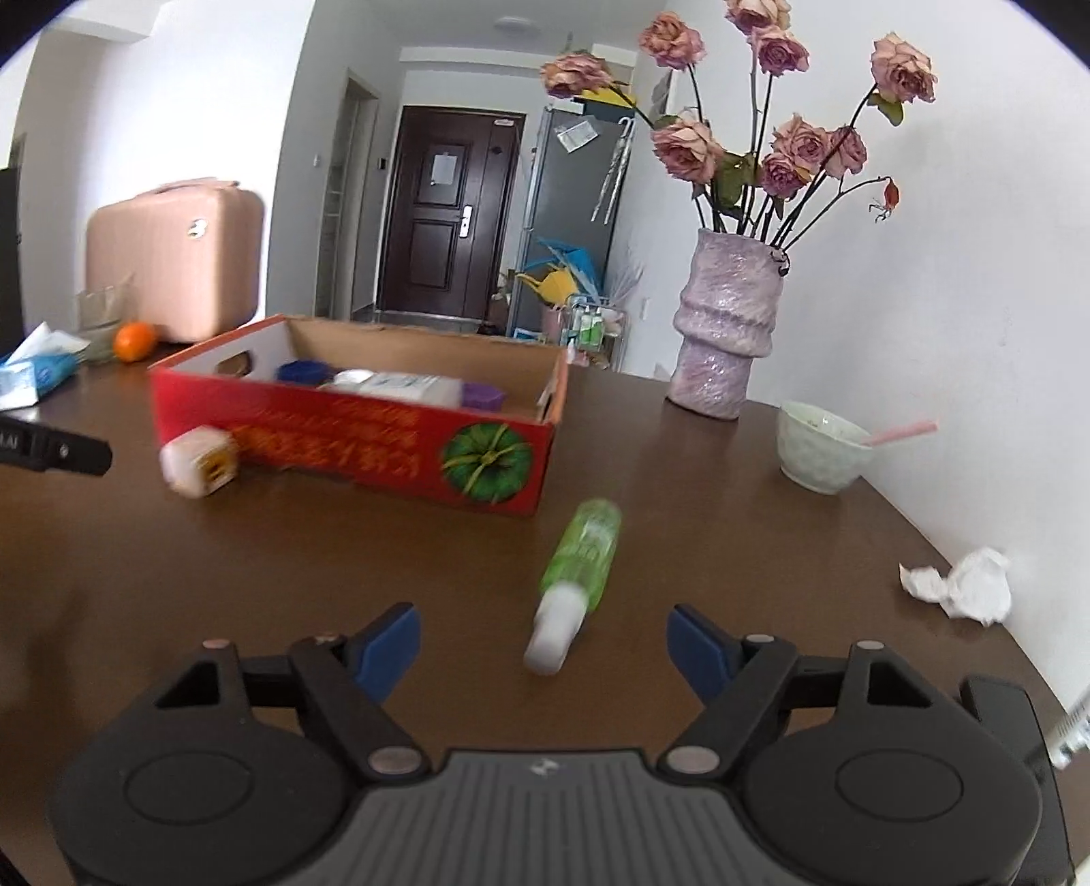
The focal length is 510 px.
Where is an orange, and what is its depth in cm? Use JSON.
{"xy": [134, 343], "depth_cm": 49.3}
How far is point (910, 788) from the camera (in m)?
0.04
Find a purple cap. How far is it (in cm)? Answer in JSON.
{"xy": [486, 398], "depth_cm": 47.8}
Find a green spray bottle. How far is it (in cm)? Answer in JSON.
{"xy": [577, 573], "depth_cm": 25.5}
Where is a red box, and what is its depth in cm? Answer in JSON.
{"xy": [456, 456], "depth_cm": 32.4}
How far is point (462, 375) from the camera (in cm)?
51.8
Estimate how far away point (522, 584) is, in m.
0.28
